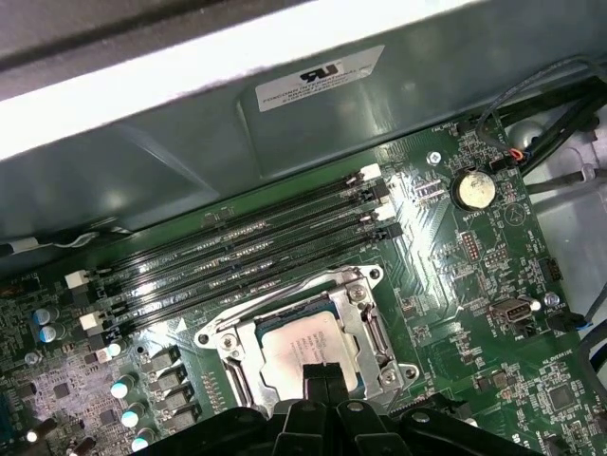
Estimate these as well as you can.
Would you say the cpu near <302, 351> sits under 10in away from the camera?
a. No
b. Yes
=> b
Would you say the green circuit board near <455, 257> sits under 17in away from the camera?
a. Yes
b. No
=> a
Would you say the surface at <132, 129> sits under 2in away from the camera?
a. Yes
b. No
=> b
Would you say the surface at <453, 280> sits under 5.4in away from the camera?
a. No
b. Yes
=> a
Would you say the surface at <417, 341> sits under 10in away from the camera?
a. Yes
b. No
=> a
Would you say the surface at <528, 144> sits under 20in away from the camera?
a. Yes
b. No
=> a
